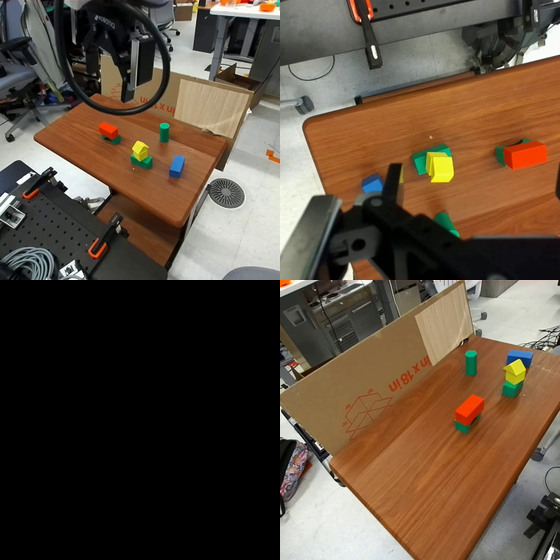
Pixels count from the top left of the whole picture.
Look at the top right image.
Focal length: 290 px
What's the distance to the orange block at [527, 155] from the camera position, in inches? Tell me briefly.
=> The distance from the camera to the orange block at [527, 155] is 18.7 inches.
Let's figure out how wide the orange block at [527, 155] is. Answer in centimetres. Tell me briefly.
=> Width-wise, the orange block at [527, 155] comes in at 4.1 centimetres.
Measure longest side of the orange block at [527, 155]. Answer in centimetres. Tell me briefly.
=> Judging from the image, the orange block at [527, 155] is about 7.0 centimetres long.
